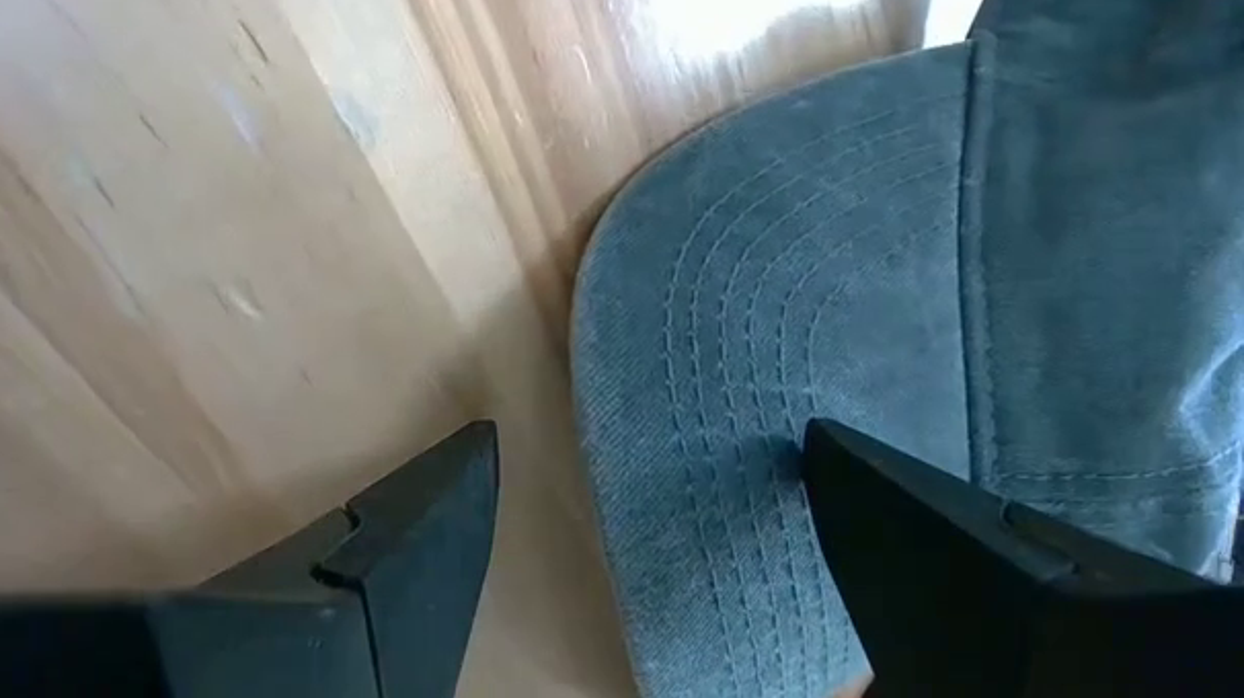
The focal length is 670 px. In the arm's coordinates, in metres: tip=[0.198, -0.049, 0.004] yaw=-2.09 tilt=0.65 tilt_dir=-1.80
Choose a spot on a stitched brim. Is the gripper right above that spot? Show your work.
Stitched brim: pixel (752, 331)
Where the gripper would land: (643, 436)
Gap right in the image ≈ 0.021 m
Gap up in the image ≈ 0.016 m
Image right, in the arm's axes = (cos(yaw), sin(yaw)) = (cos(-2.09), sin(-2.09)) = (-0.496, -0.868)
Image up, in the arm's axes = (-sin(yaw), cos(yaw)) = (0.868, -0.496)
Move = gap right × image right + gap up × image up = 0.021 × (-0.496, -0.868) + 0.016 × (0.868, -0.496) = (0.003, -0.026) m
Target = tip + move = (0.198, -0.049) + (0.003, -0.026) = (0.201, -0.075) m
Length of the move = √(0.003² + (-0.026)²) = 0.026 m
Lined up (within 0.02 m)? 0.026 ≥ 0.02, so no
